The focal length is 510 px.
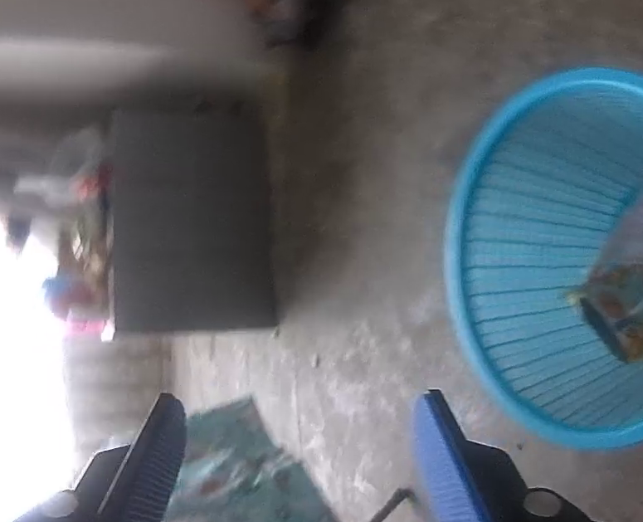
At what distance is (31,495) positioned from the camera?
2.040 m

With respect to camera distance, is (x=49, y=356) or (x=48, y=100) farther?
(x=49, y=356)

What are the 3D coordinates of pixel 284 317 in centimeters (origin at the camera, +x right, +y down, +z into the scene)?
(-8.5, 13.2, 119.0)

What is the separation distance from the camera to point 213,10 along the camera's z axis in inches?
43.97

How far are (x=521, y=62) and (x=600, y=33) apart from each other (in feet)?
0.407

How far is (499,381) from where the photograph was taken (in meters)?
0.366

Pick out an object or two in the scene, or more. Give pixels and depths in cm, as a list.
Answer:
- printed packet (631, 307): 37.1 cm

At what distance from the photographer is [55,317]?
3.825 ft

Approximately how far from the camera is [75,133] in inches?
50.26

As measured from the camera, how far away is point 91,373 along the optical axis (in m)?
2.244

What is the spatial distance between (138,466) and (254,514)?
0.385m

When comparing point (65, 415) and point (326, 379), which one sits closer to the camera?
point (326, 379)

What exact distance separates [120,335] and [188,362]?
0.988 meters

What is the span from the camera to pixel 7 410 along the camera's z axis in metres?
2.042

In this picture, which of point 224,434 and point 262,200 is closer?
point 224,434

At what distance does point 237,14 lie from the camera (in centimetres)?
114.0

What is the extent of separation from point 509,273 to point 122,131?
39.59 inches

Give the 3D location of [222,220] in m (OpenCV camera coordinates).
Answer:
(-0.236, -0.098, 1.207)
